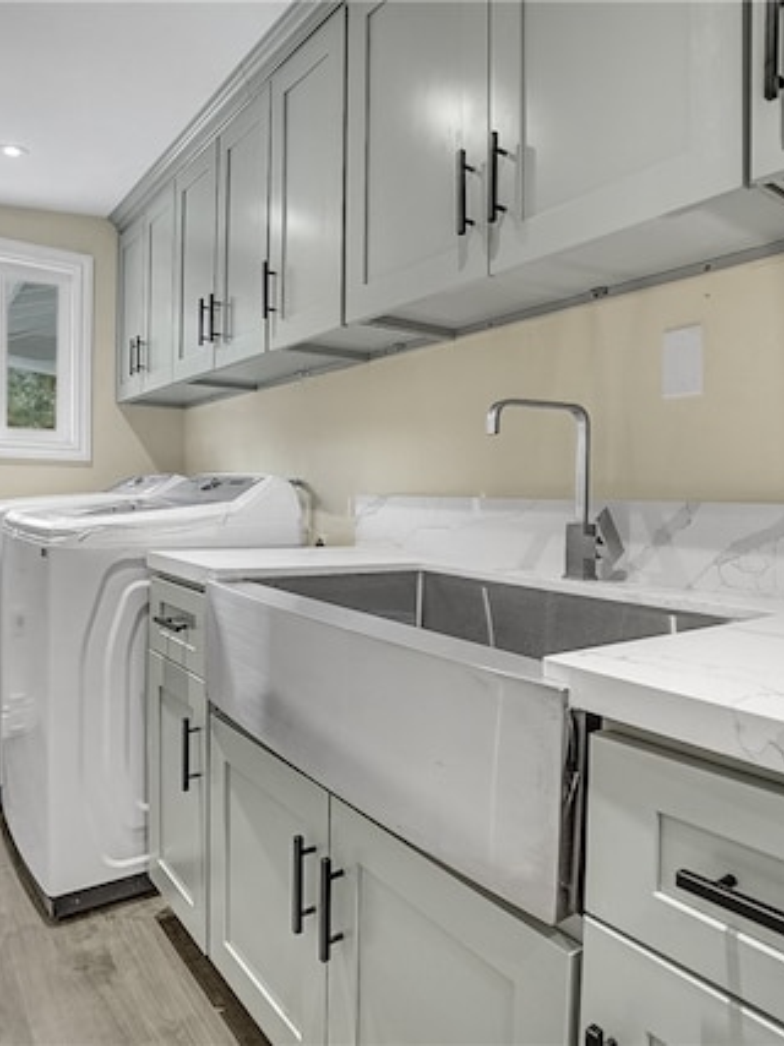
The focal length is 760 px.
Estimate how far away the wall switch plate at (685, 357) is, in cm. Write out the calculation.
Edges: (683, 326), (683, 398)
True size: about 13.2 cm
Apparent size = 398 - 326 = 72 px
Depth = focal length * true size / apparent size = 760 * 13.2 / 72 = 139.3 cm
